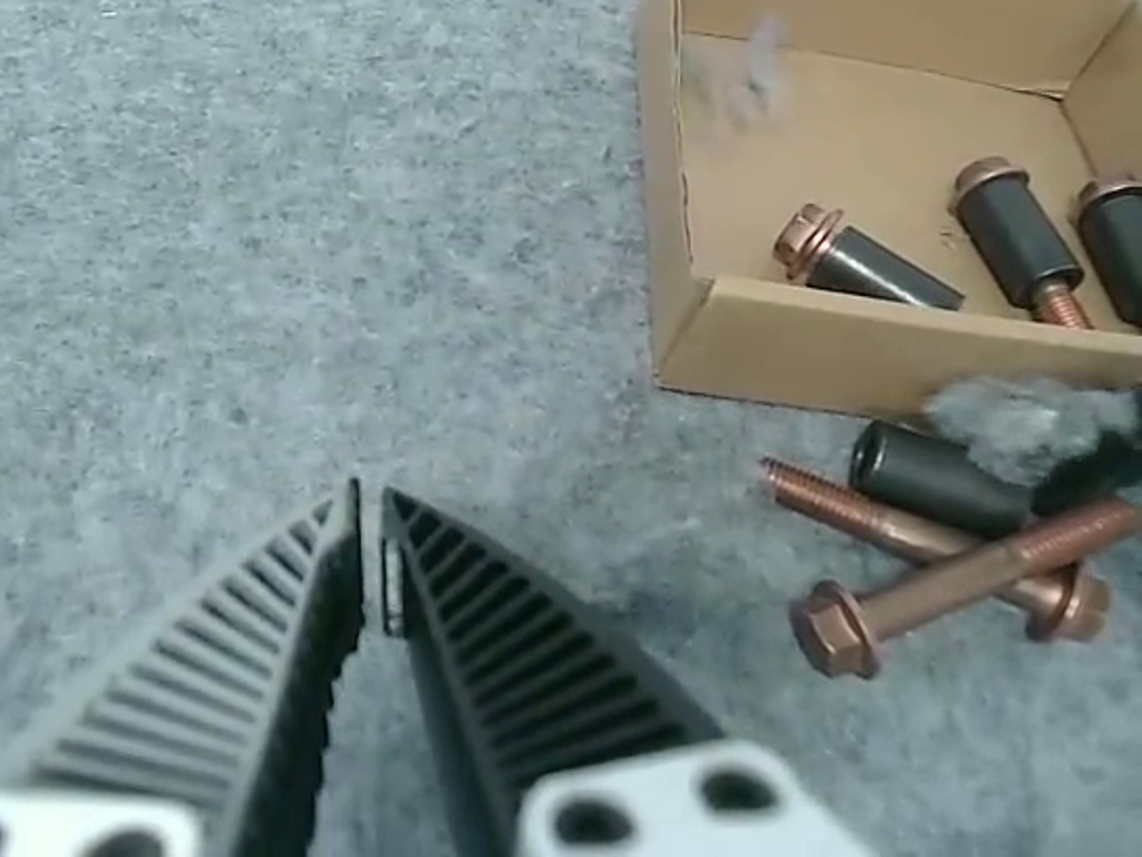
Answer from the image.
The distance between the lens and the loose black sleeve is 20.0 cm.
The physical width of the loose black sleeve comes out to 1.6 cm.
